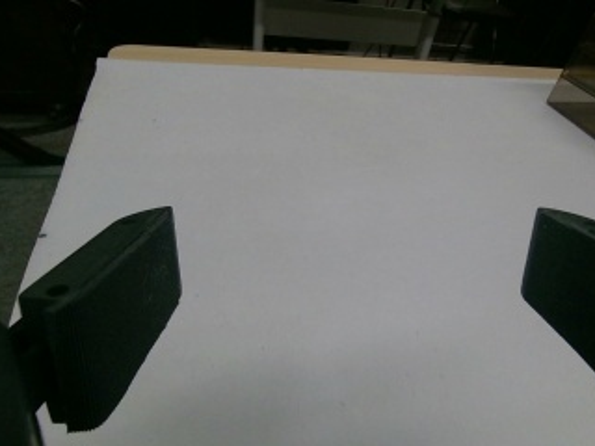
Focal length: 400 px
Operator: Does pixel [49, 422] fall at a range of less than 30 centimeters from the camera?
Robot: Yes.
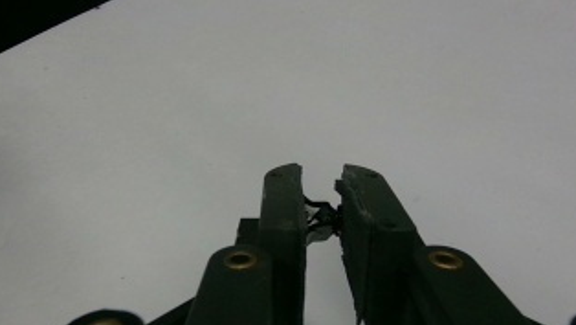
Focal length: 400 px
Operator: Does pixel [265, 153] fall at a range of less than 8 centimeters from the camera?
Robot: No.
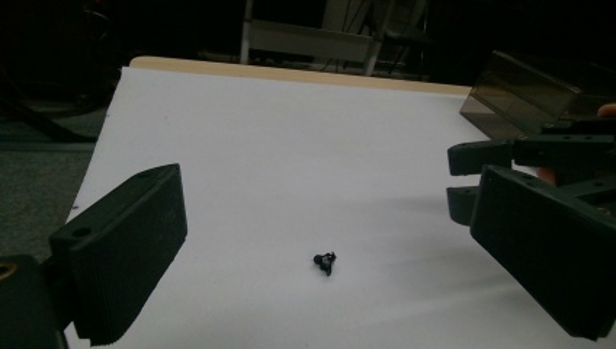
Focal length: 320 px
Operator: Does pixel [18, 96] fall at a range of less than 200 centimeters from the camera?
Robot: Yes.
